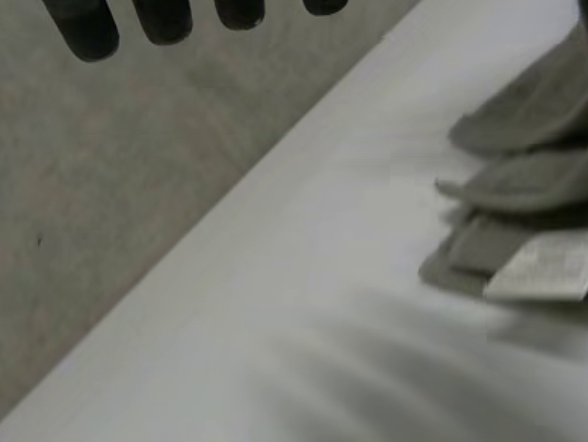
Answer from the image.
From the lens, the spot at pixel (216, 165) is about 67 centimetres away.
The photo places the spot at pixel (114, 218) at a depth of 63 centimetres.
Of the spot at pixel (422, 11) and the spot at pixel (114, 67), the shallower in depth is the spot at pixel (114, 67).
